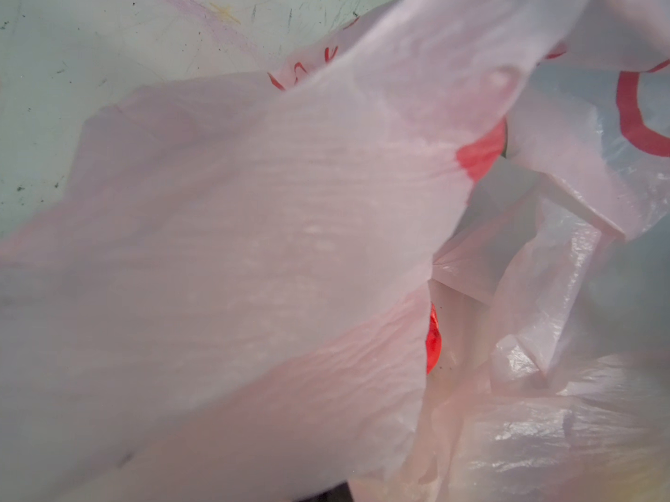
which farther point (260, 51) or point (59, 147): point (260, 51)
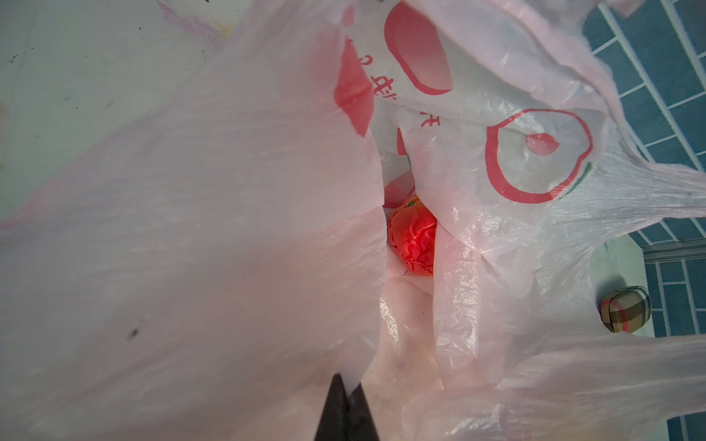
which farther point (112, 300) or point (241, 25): point (241, 25)
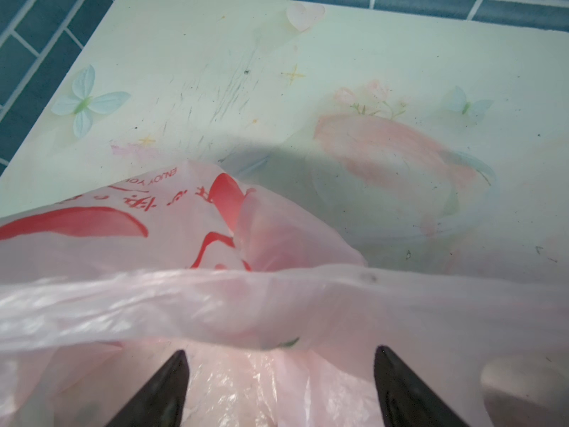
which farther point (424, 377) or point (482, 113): point (482, 113)
